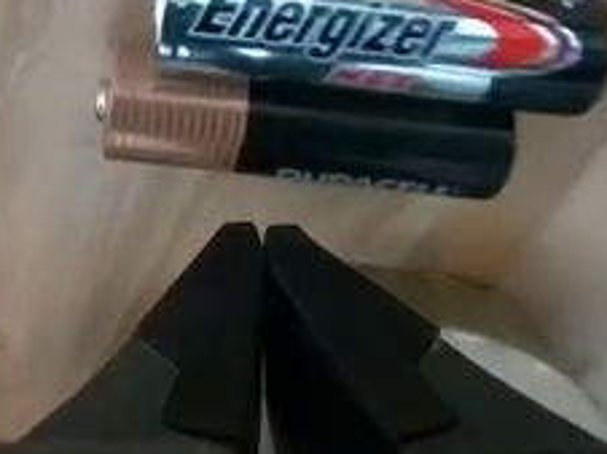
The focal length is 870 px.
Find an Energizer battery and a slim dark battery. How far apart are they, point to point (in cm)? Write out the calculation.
Energizer battery: at (500, 47), depth ≈ 10.7 cm
Slim dark battery: at (280, 127), depth ≈ 11.3 cm
Difference across the image ≈ 2.8 cm
Depth difference = 11.3 - 10.7 = 0.6 cm
Straight-line distance = √(difference across the image² + depth difference²) = √(2.8² + 0.6²) = 2.9 cm
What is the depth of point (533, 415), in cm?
6.1
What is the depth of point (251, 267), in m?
0.090
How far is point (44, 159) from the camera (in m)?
0.137
